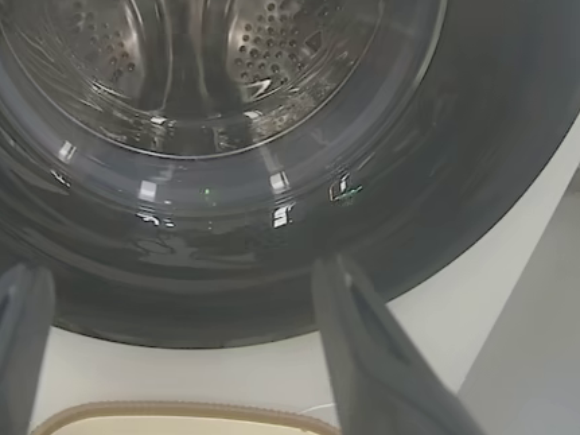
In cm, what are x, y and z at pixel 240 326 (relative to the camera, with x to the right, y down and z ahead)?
(-3.5, 7.6, 47.9)

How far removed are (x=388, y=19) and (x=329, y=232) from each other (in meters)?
0.147

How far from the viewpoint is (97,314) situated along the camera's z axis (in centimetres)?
45.7

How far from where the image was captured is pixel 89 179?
1.436ft

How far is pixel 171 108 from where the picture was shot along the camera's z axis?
17.87 inches

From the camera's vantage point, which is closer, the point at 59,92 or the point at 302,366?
the point at 59,92

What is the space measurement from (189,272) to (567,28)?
279 millimetres

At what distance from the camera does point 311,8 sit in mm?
432

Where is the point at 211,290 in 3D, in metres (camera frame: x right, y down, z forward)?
(-0.054, 0.050, 0.467)

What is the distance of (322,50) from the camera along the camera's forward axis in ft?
1.474

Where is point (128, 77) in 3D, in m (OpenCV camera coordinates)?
(-0.108, -0.095, 0.435)

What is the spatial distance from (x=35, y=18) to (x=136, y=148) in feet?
0.368

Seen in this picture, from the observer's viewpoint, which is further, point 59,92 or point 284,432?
point 284,432

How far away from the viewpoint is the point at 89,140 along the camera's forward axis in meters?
0.436

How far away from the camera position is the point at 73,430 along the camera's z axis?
521mm

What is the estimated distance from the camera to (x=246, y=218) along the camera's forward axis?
47.5 cm

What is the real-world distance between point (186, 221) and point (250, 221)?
0.046 m

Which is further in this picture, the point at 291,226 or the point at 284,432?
the point at 284,432

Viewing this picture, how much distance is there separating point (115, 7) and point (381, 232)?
0.231 metres

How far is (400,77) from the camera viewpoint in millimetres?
441

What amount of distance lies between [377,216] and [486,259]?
12.4 centimetres
